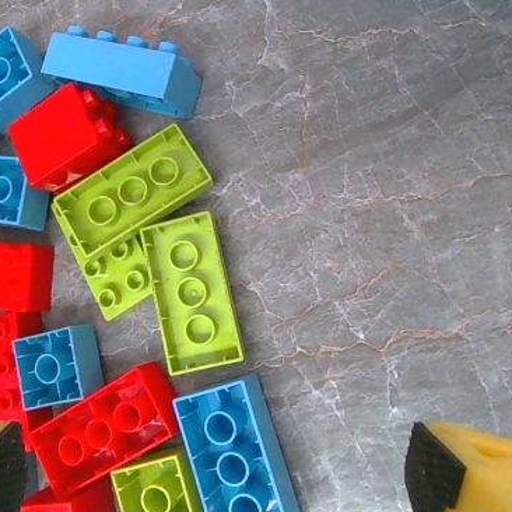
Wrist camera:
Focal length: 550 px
Suppose the image were accidentally flipped horizontally. Would the blue brick at x=245, y=490 then show up to the left or right of the red lego brick at x=69, y=137?
Answer:
left
In image coordinates where x increases rightward, what sign, negative or positive, does the horizontal displacement from the red lego brick at x=69, y=137 to the blue brick at x=245, y=490 have?
Answer:
positive
